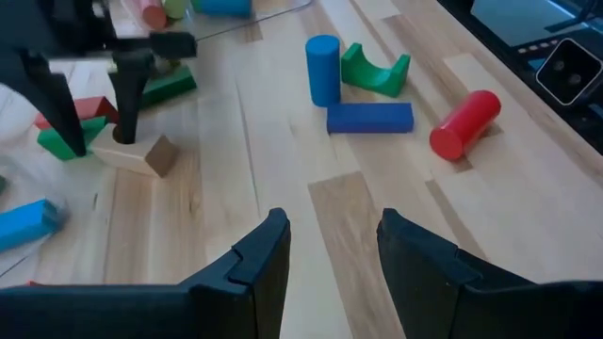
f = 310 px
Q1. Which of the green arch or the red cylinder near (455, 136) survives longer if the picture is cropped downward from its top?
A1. the red cylinder

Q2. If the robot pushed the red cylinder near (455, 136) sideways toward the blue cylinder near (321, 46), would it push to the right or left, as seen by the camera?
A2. left

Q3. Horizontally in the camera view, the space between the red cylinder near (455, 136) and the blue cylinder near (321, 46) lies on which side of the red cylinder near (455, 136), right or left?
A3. left

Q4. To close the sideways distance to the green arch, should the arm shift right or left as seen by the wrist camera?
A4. right

